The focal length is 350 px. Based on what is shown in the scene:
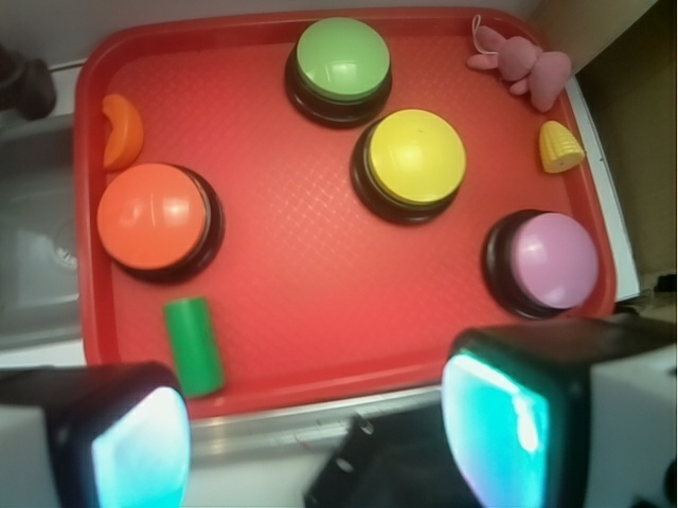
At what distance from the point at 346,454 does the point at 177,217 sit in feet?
0.640

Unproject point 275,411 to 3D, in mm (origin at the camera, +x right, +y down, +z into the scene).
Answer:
(-32, 107, 242)

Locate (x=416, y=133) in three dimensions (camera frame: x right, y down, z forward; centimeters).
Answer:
(6.9, -9.2, 25.3)

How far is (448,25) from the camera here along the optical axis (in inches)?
12.13

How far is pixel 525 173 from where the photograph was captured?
0.981 feet

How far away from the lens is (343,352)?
26.0 cm

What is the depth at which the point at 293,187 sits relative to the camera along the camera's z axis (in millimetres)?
274

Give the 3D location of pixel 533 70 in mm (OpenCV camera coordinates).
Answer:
(188, -168, 294)

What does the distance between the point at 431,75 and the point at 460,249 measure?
15.9 cm

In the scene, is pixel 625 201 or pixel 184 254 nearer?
pixel 184 254

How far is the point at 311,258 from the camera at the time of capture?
0.266m

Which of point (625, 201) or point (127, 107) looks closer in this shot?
point (127, 107)

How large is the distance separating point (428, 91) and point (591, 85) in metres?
0.194

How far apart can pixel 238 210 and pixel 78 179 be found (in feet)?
0.386

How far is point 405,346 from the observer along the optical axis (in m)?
0.265

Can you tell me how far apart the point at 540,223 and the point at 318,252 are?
17.1 centimetres

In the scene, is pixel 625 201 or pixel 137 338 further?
pixel 625 201

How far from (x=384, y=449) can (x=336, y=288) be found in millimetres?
116

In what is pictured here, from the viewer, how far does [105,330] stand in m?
0.236

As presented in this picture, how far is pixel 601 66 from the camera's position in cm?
32.4

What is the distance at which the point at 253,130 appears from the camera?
0.279 meters
